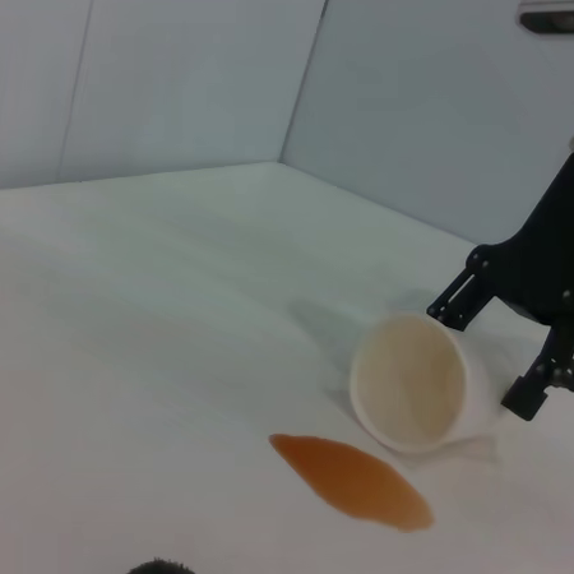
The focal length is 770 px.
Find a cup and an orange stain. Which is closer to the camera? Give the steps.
Cup: at (416, 384), depth ≈ 43.3 cm
Orange stain: at (352, 480), depth ≈ 37.4 cm
Depths: 37.4 < 43.3
Closer: orange stain
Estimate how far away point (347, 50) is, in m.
0.902
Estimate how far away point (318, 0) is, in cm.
88.7
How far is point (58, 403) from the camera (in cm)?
35.6
